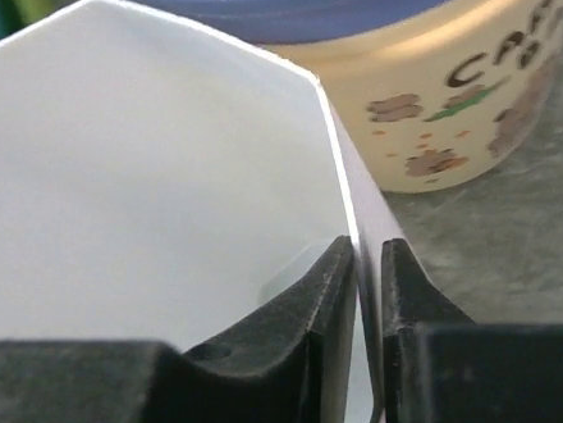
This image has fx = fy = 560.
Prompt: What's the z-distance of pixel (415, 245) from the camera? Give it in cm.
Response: 42.2

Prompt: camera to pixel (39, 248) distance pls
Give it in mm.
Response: 259

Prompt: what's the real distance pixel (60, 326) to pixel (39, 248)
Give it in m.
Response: 0.041

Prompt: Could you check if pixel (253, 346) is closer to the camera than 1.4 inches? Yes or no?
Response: no

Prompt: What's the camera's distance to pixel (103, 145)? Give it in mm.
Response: 236

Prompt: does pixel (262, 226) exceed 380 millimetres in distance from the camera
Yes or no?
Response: no

